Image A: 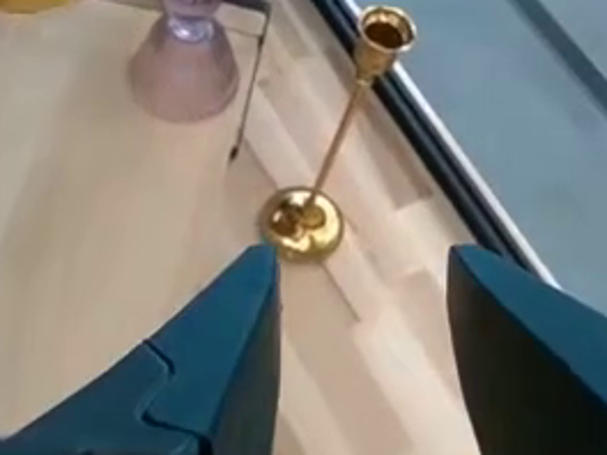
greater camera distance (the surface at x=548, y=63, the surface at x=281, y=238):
The surface at x=548, y=63
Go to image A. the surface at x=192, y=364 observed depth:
71mm
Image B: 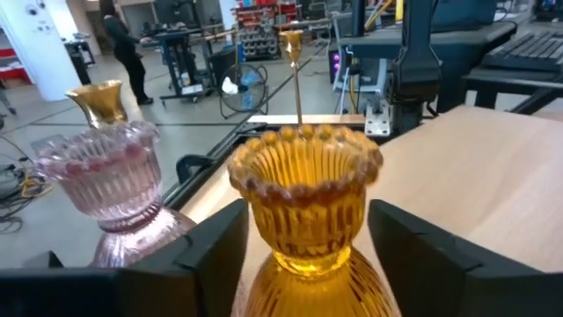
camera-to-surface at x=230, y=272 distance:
82mm
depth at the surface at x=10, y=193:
2410mm
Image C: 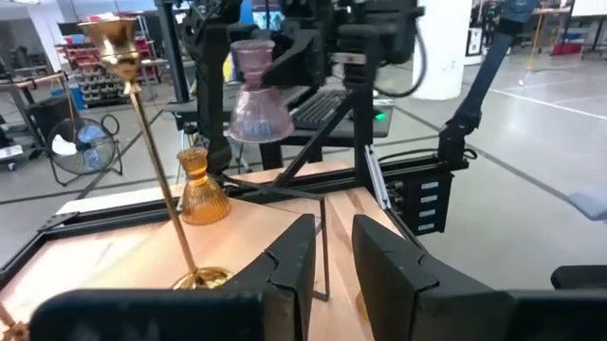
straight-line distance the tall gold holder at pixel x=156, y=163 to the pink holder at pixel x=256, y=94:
118mm
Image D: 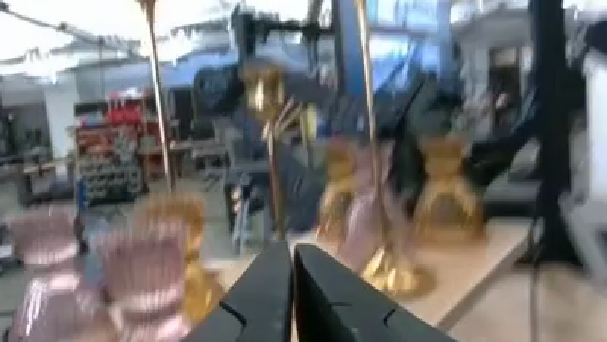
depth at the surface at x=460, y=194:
460mm
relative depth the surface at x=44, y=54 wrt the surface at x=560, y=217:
3154mm
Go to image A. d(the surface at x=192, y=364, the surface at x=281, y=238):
520mm
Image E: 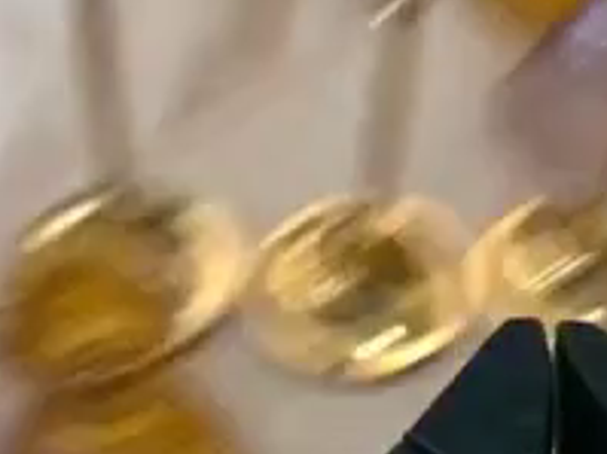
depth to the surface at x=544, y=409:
81mm
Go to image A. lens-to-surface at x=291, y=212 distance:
597mm
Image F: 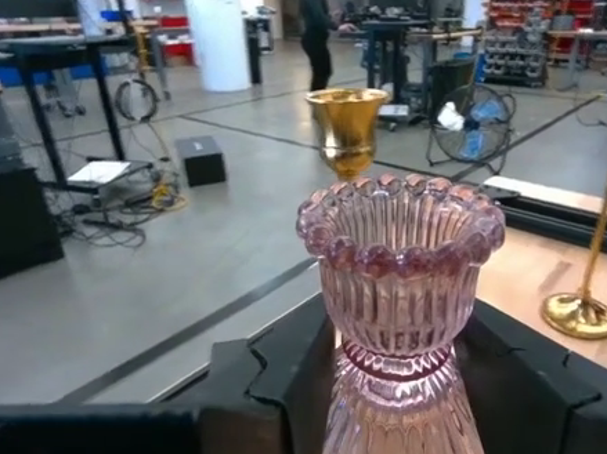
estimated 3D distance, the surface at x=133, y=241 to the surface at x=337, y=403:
2606mm
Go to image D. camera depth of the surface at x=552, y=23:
736mm
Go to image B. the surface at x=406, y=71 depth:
498mm
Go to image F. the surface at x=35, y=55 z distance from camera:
2605mm
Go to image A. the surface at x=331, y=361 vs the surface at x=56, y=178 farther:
The surface at x=331, y=361
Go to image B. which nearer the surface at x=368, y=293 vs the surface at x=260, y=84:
The surface at x=368, y=293
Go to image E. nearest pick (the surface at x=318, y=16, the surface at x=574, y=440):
The surface at x=574, y=440
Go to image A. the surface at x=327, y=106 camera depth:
665mm
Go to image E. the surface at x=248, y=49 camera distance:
597mm
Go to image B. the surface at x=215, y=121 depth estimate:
3417mm
